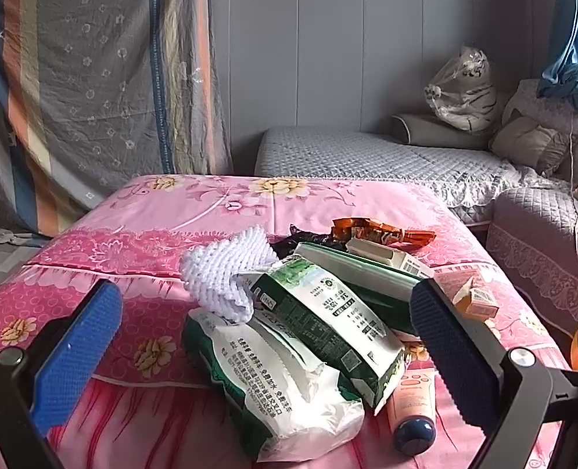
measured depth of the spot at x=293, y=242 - 499 mm
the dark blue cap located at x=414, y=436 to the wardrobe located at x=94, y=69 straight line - 1742 mm
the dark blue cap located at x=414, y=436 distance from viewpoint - 222 mm
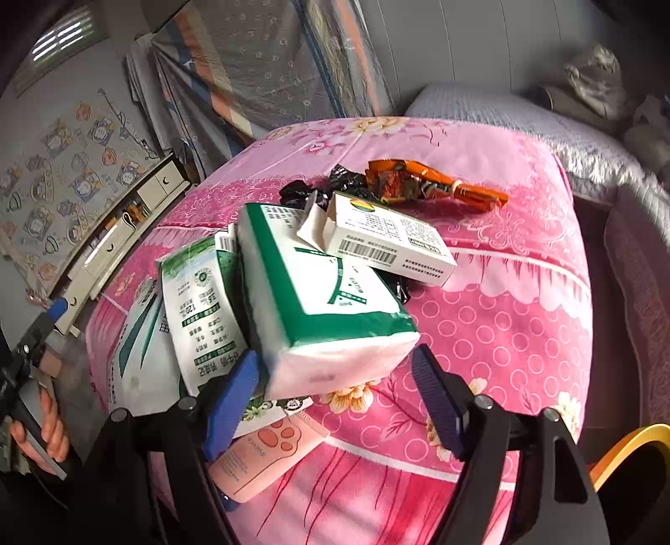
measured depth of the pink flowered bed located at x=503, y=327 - 156 mm
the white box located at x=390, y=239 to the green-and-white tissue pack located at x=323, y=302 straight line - 65 mm
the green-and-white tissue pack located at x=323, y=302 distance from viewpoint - 129 mm
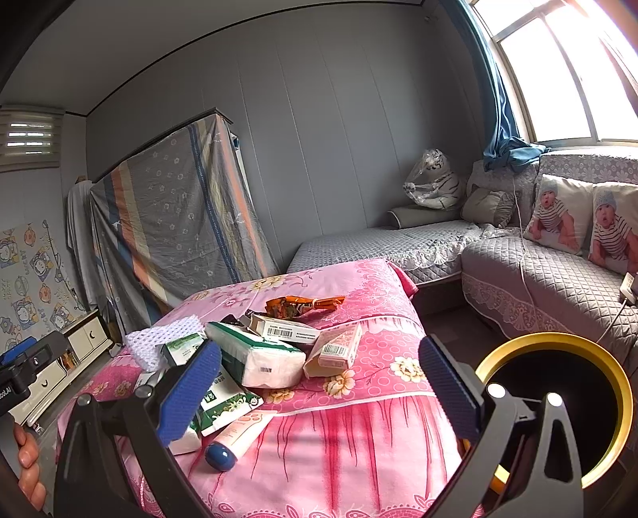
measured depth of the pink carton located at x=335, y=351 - 293 mm
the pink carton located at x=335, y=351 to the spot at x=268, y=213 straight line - 1916 mm
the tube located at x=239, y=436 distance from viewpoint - 200 mm
